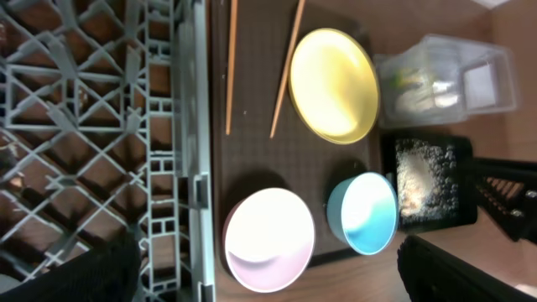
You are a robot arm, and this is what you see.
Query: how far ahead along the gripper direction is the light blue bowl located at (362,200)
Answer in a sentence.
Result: The forward distance from the fingertips along the approach axis to the light blue bowl is 11.6 inches.
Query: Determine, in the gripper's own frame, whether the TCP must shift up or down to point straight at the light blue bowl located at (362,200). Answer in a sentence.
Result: To aim directly at the light blue bowl located at (362,200), the end effector must shift, in its own frame, down.
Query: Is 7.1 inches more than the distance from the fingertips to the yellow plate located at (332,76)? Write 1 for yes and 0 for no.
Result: 0
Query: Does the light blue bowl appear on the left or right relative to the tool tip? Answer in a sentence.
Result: Relative to the end effector, the light blue bowl falls on the right.
